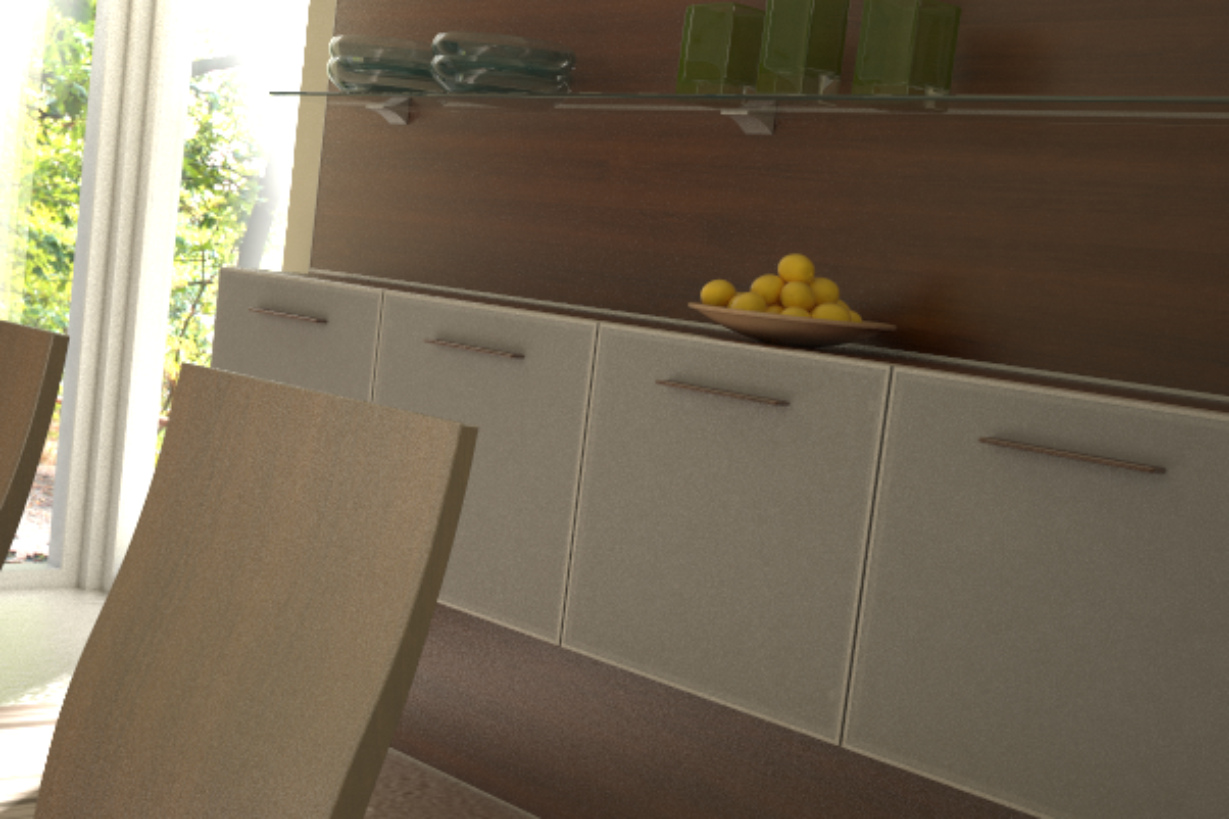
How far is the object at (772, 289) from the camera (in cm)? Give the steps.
Endpoints: (700, 300), (861, 316)
Actual size ≈ 26.6 cm
Size in pixels = √((861 − 700)² + (316 − 300)²) = 162 px
Focal length ≈ 1810 px
Distance from the camera = focal length × actual size / size in pixels = 1810 × 26.6 / 162 = 297.2 cm
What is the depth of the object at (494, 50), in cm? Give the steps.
Endpoints: (431, 46), (574, 57)
Actual size ≈ 28.4 cm
Size in pixels = √((574 − 431)² + (57 − 46)²) = 143 px
Distance from the camera = focal length × actual size / size in pixels = 1810 × 28.4 / 143 = 359.5 cm
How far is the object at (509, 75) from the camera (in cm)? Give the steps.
Endpoints: (431, 71), (570, 87)
Actual size ≈ 27.8 cm
Size in pixels = √((570 − 431)² + (87 − 71)²) = 140 px
Distance from the camera = focal length × actual size / size in pixels = 1810 × 27.8 / 140 = 359.4 cm
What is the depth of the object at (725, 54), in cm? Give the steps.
Endpoints: (719, 3), (719, 94)
Actual size ≈ 15.9 cm
Size in pixels = 94 − 3 = 91 px
Distance from the camera = focal length × actual size / size in pixels = 1810 × 15.9 / 91 = 316.3 cm
